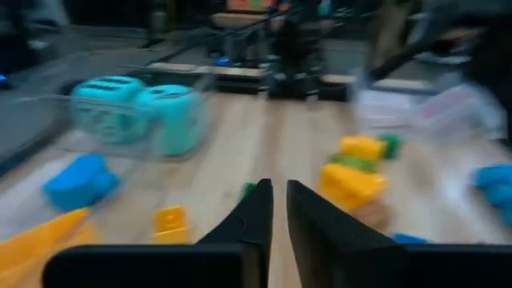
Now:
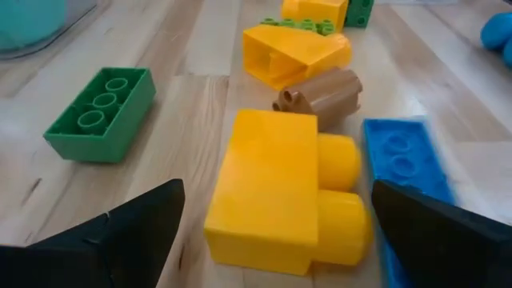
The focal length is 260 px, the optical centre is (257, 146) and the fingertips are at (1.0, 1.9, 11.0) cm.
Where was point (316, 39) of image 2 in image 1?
[364, 178]
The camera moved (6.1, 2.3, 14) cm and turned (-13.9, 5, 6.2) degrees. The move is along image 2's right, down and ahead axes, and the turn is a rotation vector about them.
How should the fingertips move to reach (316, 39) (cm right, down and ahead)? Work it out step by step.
In image 1: (364, 178)
Lens distortion: small
With the camera's turn undone = (364, 178) rotated by (13.9, -5, -6.2) degrees = (338, 104)
Shift in y = 104 - 39 = 65 px
Pixels from centre = 104 - 146 = -42 px
Depth = (focal length * move down - pixels from centre * move ahead) / shift = (260 * 2.3 - (-42) * 14) / 65 = (598 - (-588)) / 65 = 1186 / 65 = 18.2 cm
Right of the camera = (x - centre x) * depth / focal length = (316 - 257) * 18.2 / 260 = 4.1 cm
Down from the camera = (y - centre y) * depth / focal length = (39 - 146) * 18.2 / 260 = -7.5 cm
Offset = (right, down, depth) - fingertips = (4.1, -7.5, 18.2) - (1.0, 1.9, 11.0) = (3.1, -9.4, 7.2) cm
Is that point where the fingertips would close? no
